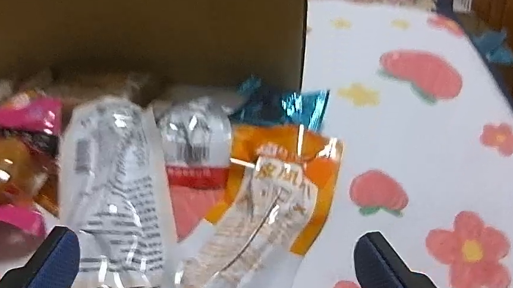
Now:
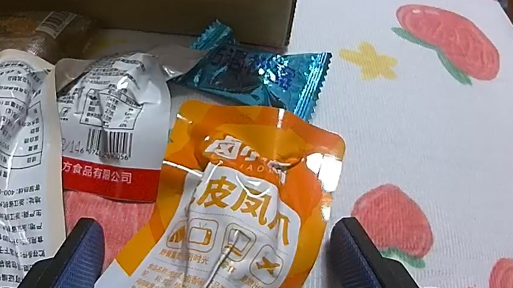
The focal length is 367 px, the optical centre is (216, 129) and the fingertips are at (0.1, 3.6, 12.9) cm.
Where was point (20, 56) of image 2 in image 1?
[118, 100]
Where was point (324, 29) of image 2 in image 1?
[325, 74]
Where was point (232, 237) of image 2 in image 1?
[278, 192]
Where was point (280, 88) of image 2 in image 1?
[298, 115]
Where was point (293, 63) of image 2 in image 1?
[305, 98]
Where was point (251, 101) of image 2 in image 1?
[279, 124]
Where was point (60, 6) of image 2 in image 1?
[132, 66]
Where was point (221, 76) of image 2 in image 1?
[258, 112]
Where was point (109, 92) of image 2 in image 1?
[189, 122]
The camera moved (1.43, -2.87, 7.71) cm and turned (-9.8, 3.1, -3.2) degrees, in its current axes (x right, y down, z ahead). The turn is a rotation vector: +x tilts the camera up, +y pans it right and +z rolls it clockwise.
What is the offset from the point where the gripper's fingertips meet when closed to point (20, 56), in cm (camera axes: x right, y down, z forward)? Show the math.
Same point in image 1: (118, 100)
Lens distortion: too large to triangulate
Depth by eye ≈ 14.5 cm
Right of the camera ≈ -8.8 cm
Down from the camera ≈ -3.3 cm
From the fingertips = (right, down, depth) - fingertips = (-8.8, -3.3, 14.5) - (0.1, 3.6, 12.9) = (-8.9, -6.9, 1.6) cm
Would closing now pinch that exact spot? no
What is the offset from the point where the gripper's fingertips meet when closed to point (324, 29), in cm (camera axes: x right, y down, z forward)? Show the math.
Same point in image 1: (325, 74)
Lens distortion: too large to triangulate
Depth by eye ≈ 19.5 cm
Right of the camera ≈ 6.1 cm
Down from the camera ≈ -5.6 cm
From the fingertips = (right, down, depth) - fingertips = (6.1, -5.6, 19.5) - (0.1, 3.6, 12.9) = (6.0, -9.2, 6.6) cm
Would closing now pinch that exact spot? no
